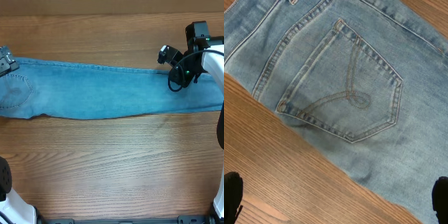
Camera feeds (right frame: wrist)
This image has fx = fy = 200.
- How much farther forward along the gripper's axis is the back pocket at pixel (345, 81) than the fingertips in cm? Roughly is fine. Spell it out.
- Twenty-one centimetres.
